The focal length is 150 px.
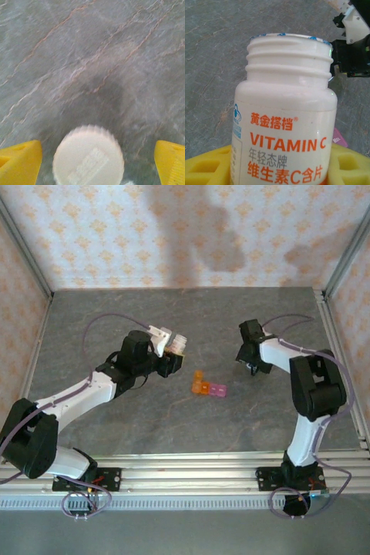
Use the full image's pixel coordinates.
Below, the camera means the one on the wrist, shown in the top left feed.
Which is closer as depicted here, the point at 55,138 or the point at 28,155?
the point at 28,155

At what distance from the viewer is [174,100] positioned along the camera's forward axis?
9.7 cm

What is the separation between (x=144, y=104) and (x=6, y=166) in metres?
0.08

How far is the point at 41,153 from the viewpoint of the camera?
0.312 ft

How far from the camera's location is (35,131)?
0.334ft

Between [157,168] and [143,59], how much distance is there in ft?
0.24

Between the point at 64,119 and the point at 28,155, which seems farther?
the point at 64,119

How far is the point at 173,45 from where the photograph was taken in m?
0.10

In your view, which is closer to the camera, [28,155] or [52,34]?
[28,155]

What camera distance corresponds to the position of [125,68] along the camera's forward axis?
0.10 m

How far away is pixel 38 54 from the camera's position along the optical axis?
0.331 ft

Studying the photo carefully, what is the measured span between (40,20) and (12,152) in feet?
0.27

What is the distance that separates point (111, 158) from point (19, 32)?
3.92 inches

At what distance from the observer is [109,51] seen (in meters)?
0.10

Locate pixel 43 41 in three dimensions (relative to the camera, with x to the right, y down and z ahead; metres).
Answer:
(-0.032, -0.034, 0.101)

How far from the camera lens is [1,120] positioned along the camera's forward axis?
0.338ft

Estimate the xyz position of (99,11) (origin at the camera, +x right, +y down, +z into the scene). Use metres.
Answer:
(0.005, -0.053, 0.098)

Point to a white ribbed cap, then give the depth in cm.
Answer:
(88, 156), 8.7 cm

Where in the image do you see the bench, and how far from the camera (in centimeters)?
[88,58], 9.9 centimeters
